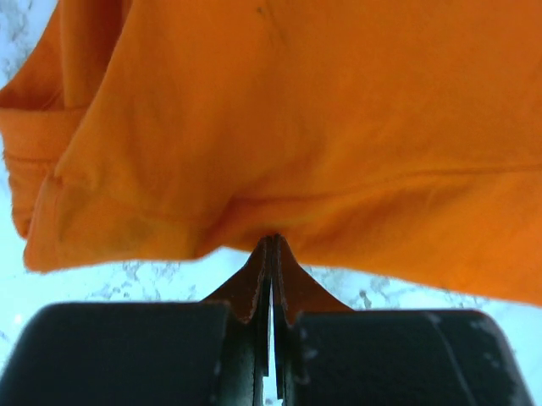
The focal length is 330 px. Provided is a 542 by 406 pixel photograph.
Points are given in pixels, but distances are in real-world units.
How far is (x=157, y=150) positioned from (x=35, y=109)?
0.047m

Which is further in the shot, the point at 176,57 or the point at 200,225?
the point at 200,225

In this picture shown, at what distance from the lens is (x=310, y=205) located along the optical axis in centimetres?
14.1

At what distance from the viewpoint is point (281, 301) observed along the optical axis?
0.263 feet

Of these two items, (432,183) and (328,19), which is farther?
(432,183)

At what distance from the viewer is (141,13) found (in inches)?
4.14

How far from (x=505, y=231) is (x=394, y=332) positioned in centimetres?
15.3

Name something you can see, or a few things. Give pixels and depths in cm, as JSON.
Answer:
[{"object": "orange cloth", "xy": [339, 110], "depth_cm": 12.6}]

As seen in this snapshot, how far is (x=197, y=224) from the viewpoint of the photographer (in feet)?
0.464

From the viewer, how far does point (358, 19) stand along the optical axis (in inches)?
4.43

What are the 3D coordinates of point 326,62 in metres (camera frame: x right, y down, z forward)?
(0.018, -0.051, 0.118)

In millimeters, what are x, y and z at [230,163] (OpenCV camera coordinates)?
(-18, -16, 132)

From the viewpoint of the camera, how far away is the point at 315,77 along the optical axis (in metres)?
0.121

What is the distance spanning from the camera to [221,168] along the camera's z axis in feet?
0.434

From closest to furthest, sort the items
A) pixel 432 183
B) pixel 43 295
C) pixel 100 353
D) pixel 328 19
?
pixel 100 353 < pixel 328 19 < pixel 432 183 < pixel 43 295

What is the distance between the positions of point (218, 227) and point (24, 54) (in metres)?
0.095

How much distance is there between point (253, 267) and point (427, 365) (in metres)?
0.079

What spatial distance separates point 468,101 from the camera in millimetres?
128
